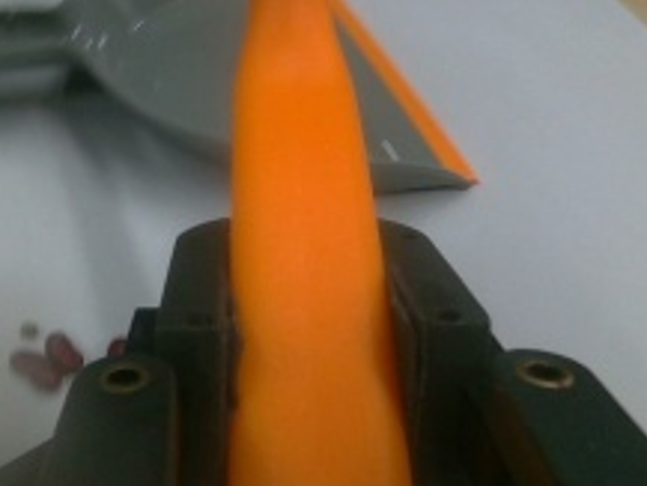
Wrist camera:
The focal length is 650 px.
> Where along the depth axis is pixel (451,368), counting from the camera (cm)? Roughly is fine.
Around 8cm.
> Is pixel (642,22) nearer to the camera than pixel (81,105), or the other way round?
Pixel (81,105).
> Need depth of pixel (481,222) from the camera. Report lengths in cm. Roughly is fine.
Around 26cm.
